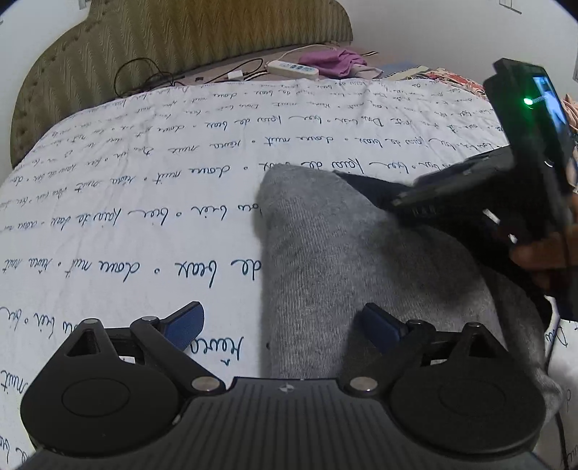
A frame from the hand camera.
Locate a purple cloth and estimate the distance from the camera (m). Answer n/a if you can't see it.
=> (334, 61), 0.74 m
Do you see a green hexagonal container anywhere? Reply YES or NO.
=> NO
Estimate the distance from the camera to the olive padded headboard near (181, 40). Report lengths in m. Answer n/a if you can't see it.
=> about 0.73 m
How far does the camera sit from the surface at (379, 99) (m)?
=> about 0.46 m
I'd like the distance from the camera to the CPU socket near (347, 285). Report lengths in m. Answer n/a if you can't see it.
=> n/a
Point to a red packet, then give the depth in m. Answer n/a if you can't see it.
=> n/a
